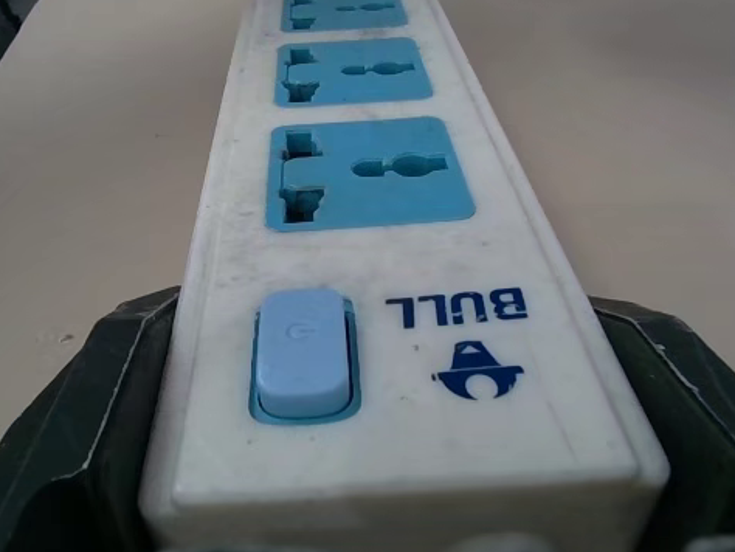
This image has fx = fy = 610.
Report the depth value at the spot at pixel (424, 456).
Answer: 6.5 cm.
What's the 3D distance the spot at pixel (424, 456) to the spot at pixel (149, 512)?
Answer: 2.8 cm.
Find the real distance, not the image one, between the spot at pixel (351, 400) and the spot at pixel (577, 476).
Answer: 2.4 cm.
How much farther from the viewer is the spot at pixel (290, 177) than the spot at pixel (351, 439)?
Answer: 3.6 cm.
